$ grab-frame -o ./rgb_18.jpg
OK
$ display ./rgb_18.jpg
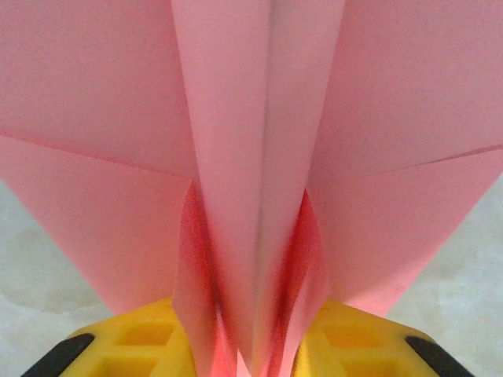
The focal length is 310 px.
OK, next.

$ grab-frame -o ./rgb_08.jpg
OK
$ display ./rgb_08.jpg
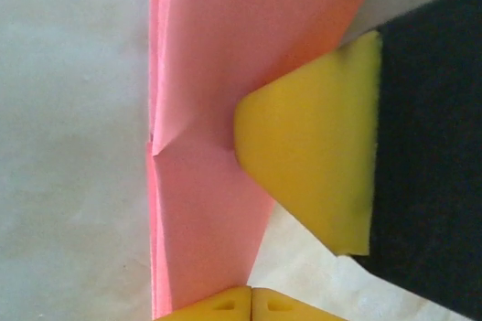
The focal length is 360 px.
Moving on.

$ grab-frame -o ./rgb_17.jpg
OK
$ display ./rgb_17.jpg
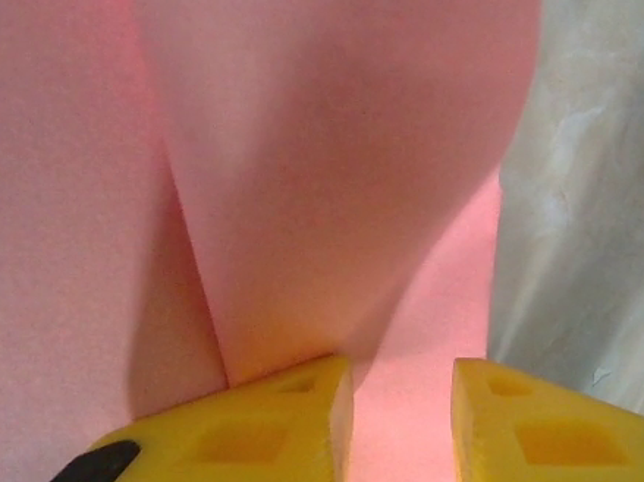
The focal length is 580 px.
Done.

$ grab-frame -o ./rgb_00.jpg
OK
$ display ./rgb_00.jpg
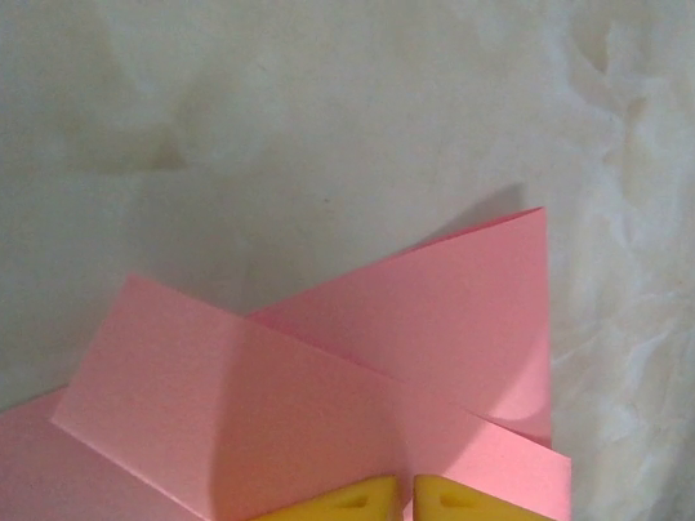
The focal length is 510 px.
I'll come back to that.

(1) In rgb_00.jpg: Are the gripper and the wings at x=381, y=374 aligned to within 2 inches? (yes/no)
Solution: Yes
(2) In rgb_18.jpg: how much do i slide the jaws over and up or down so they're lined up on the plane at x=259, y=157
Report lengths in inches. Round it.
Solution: Right 0 inches; up 2 inches
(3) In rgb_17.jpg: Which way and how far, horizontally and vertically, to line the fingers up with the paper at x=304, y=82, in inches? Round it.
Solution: Left 0 inches; up 2 inches
